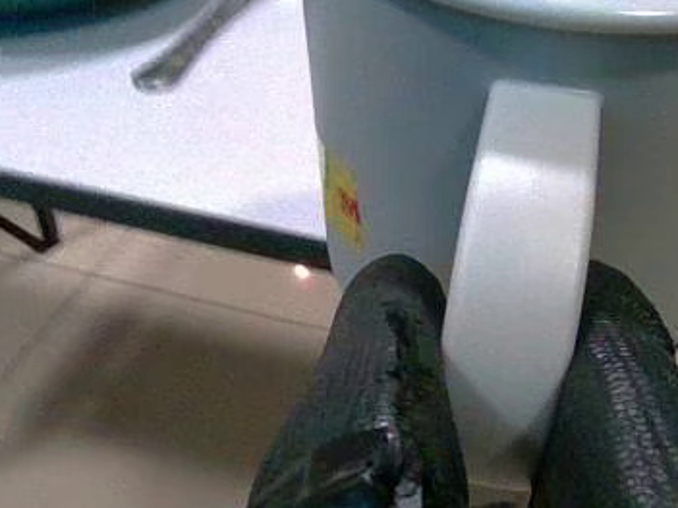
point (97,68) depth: 36.1 cm
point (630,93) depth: 8.6 cm
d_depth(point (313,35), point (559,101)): 3.3 cm
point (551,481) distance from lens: 6.7 cm
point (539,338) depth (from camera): 6.9 cm
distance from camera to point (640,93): 8.6 cm
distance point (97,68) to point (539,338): 33.1 cm
